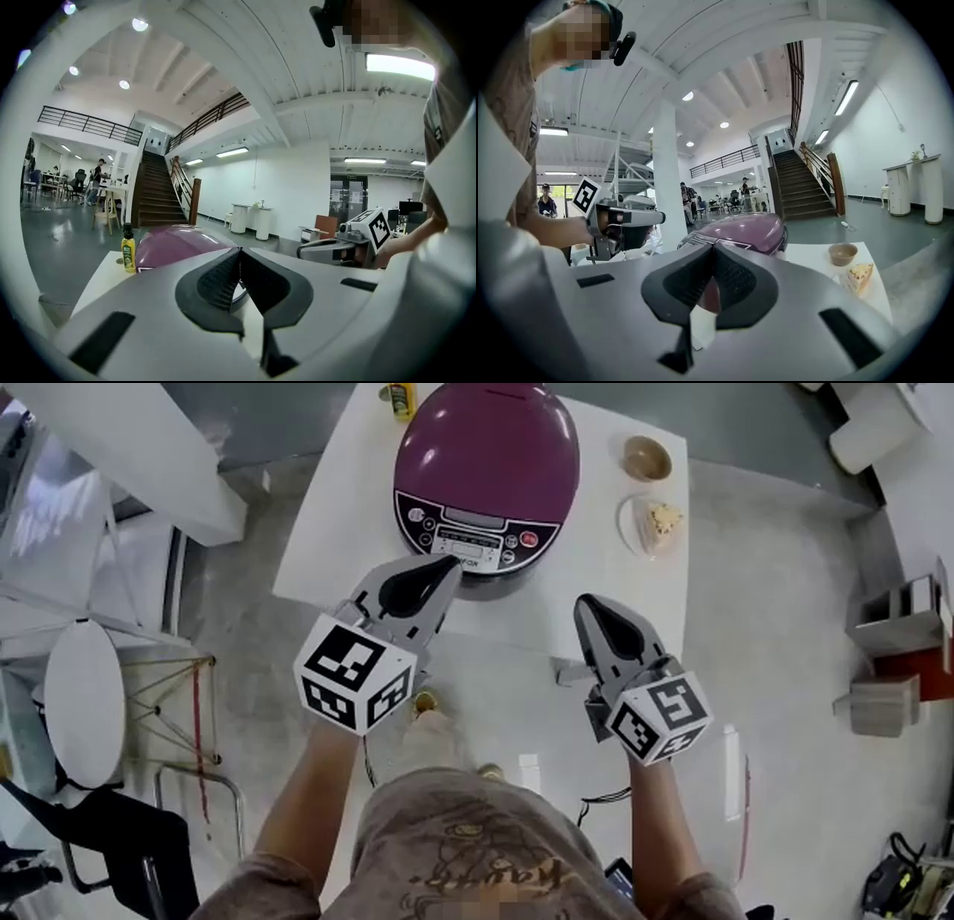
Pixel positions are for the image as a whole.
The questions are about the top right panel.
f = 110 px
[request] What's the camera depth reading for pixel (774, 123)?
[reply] 5.95 m
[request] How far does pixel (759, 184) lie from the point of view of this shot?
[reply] 6.25 m
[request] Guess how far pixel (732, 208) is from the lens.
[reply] 6.28 m
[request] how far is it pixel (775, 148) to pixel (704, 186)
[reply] 5.71 m
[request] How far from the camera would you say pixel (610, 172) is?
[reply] 1.64 m
